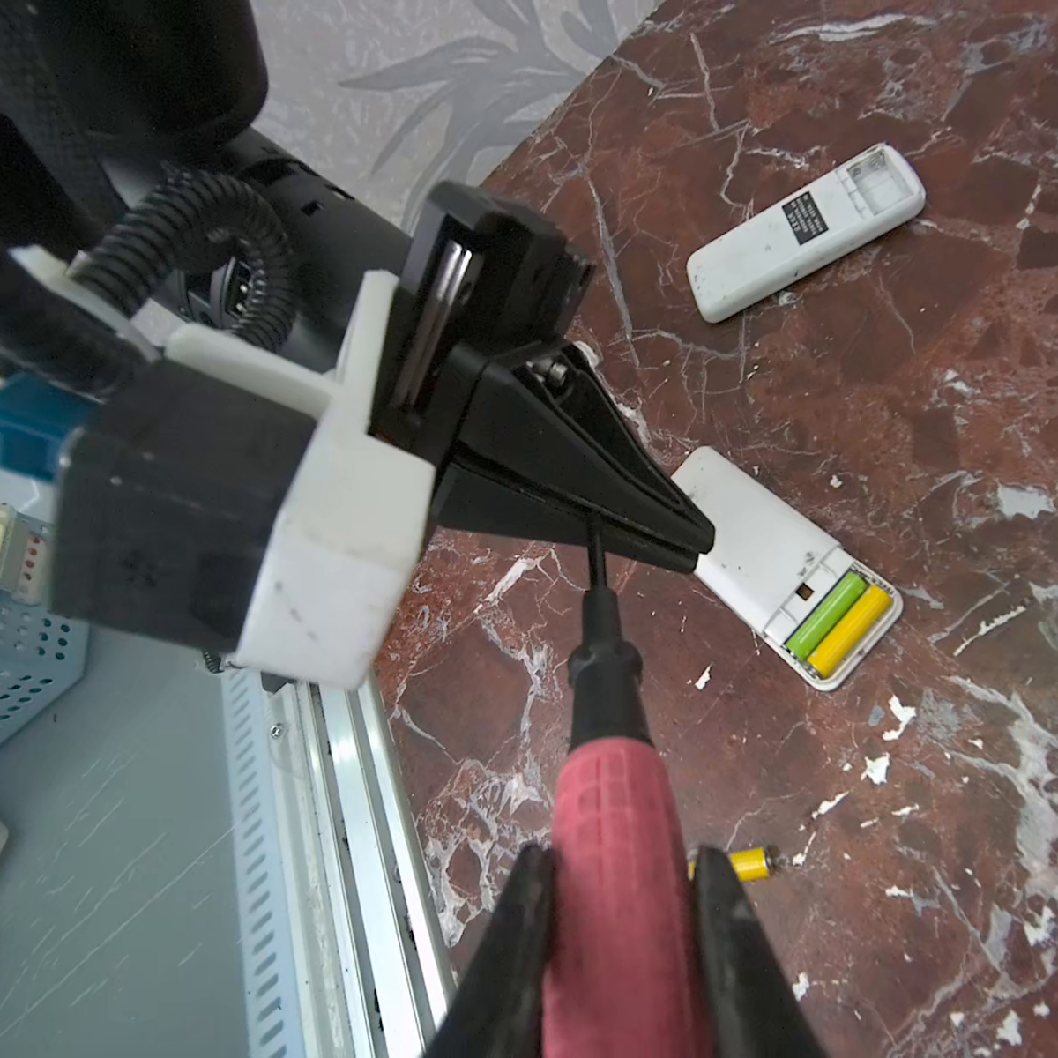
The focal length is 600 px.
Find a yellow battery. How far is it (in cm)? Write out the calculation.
Position in the image: (869, 607)
Endpoints: (816, 671), (884, 592)
Span in pixels = √((884 - 816)² + (671 - 592)²) = 104 px
True span ≈ 4.3 cm
Depth = focal length · true span / span in pixels = 600 · 4.3 / 104 = 24.8 cm
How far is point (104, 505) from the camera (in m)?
0.078
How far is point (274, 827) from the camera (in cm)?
37.8
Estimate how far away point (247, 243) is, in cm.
13.9
